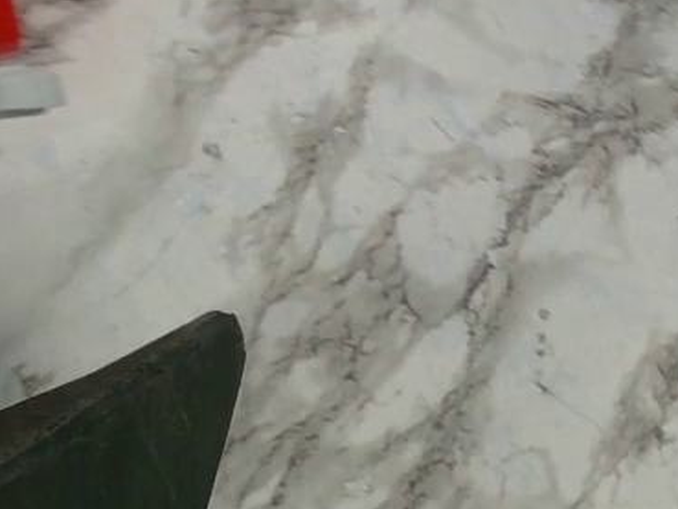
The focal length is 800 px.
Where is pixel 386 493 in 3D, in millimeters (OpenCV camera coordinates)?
(20, 95, 323)

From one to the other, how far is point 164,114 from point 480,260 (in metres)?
0.15

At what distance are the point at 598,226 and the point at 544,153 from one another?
0.05 m

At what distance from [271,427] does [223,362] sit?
17.6cm

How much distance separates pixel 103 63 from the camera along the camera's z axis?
13.22 inches

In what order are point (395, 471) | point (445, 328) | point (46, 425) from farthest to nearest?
point (445, 328)
point (395, 471)
point (46, 425)

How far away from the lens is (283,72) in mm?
363

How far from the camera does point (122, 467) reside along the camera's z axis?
4.38 inches

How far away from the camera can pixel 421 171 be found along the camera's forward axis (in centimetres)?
37.3

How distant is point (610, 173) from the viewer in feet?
1.37

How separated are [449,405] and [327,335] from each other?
0.06 metres

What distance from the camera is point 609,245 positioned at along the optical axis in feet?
1.32

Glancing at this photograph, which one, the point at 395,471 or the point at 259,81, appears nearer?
the point at 395,471

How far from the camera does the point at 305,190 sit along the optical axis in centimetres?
35.0

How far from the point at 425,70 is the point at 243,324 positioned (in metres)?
0.16

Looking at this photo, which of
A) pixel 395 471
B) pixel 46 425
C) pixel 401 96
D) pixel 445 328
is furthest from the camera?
pixel 401 96

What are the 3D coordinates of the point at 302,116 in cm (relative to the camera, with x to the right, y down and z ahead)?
(-1.4, -6.1, 35.9)

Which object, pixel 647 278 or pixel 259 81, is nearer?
pixel 259 81

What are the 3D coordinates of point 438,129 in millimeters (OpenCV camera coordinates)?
(48, -61, 383)

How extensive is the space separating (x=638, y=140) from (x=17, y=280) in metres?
0.32

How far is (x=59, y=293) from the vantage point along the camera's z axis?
0.30 meters

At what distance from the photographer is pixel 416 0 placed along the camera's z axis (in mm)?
403
